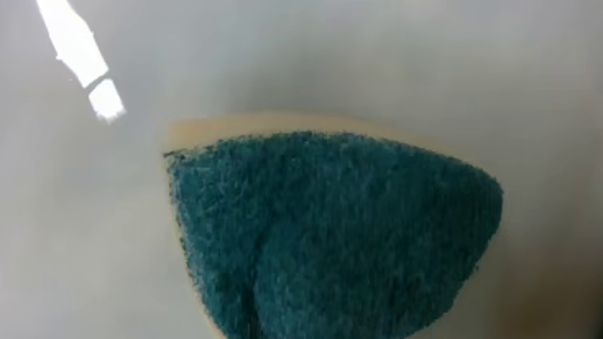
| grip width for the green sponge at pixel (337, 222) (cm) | 5 |
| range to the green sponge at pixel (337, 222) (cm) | 10 |
